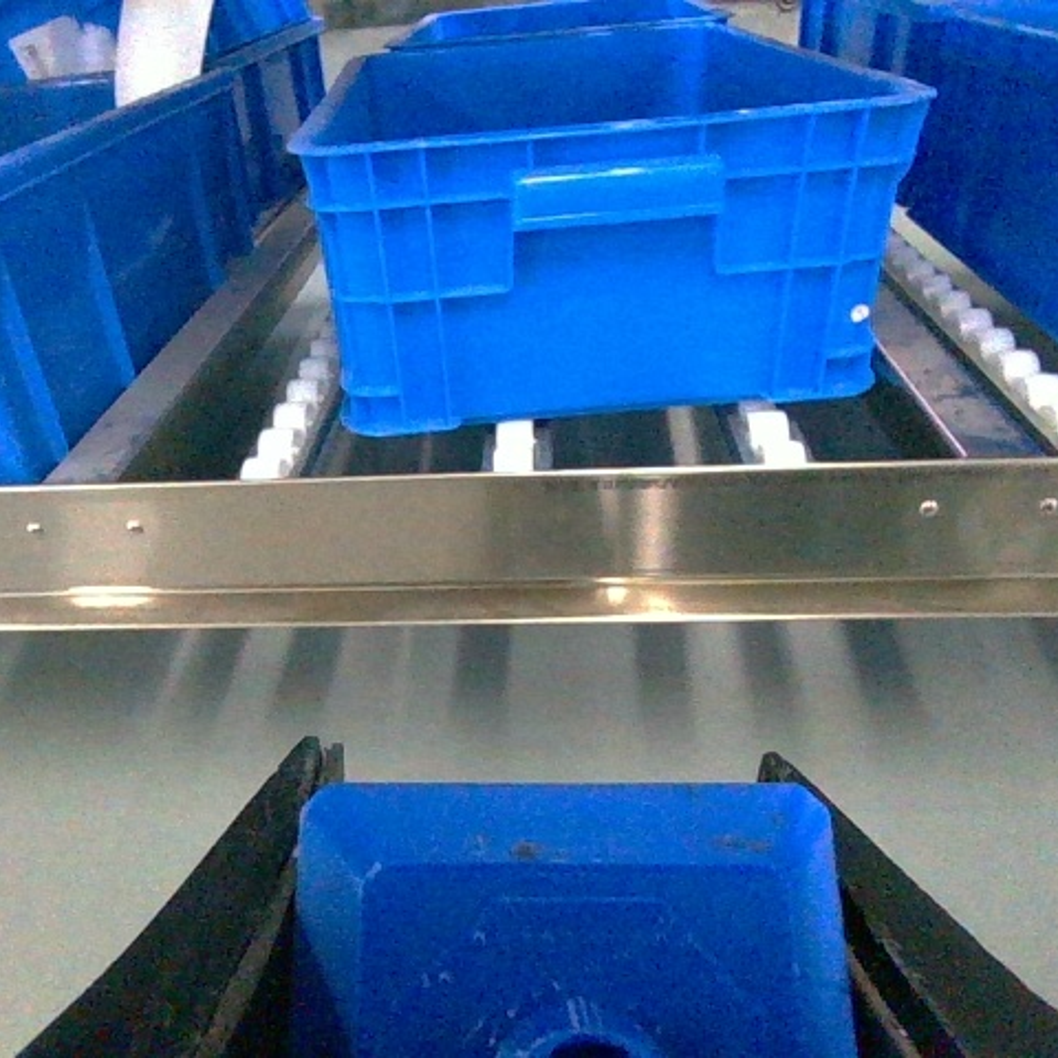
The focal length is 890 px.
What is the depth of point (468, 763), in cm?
77.2
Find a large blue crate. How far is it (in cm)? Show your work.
Pixel: (649, 230)
Opposite edges: (322, 247), (891, 199)
Size in the image = sqrt((891 - 322)**2 + (247 - 199)**2) = 571 px
True size ~ 29.5 cm
Distance from the camera = focal length * true size / size in the image = 890 * 29.5 / 571 = 46.0 cm
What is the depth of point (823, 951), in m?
0.067
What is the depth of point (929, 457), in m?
0.453
